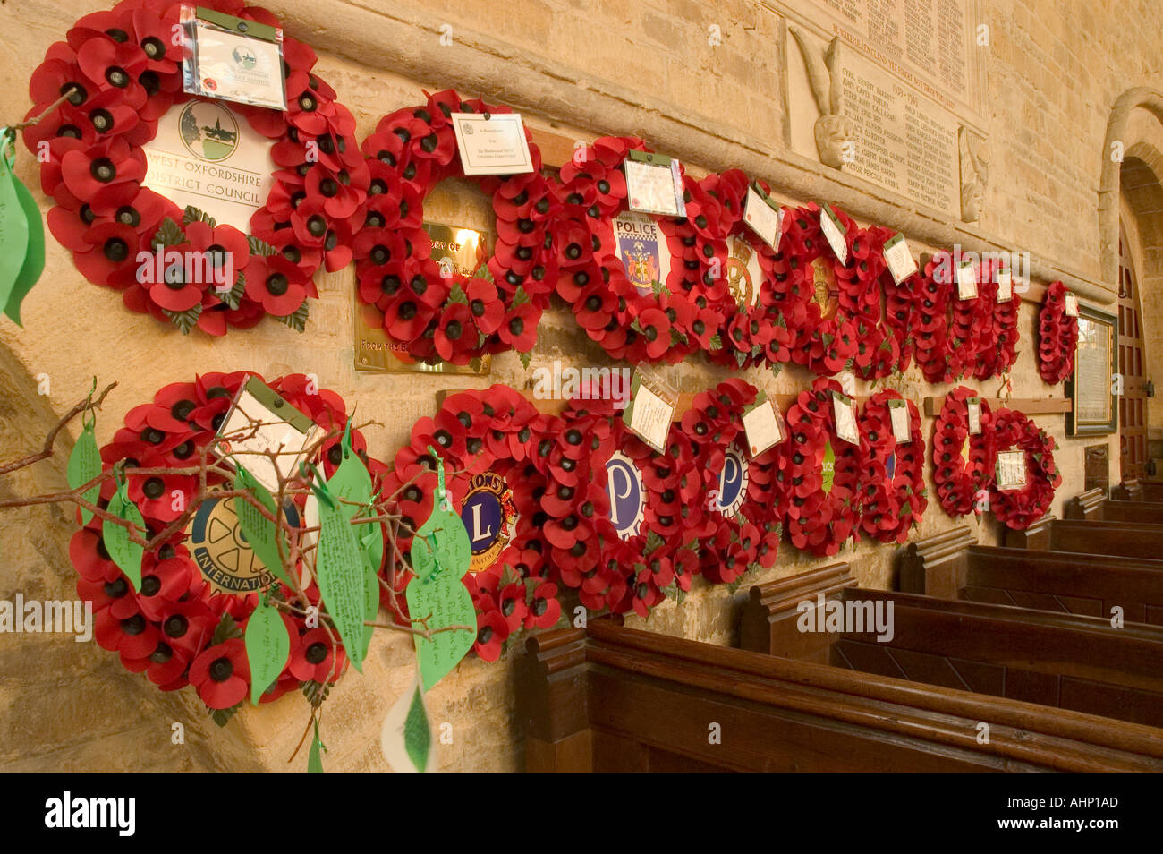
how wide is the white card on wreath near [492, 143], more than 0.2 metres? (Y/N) N
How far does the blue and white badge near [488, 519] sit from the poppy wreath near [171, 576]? About 0.52 metres, straight-line.
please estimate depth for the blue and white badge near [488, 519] It's about 1.64 metres away.
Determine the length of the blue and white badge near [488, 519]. Roughly 0.16 metres at its longest.
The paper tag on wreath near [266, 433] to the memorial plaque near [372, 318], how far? It comes to 0.27 metres.
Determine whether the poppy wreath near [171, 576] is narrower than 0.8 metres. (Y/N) Y
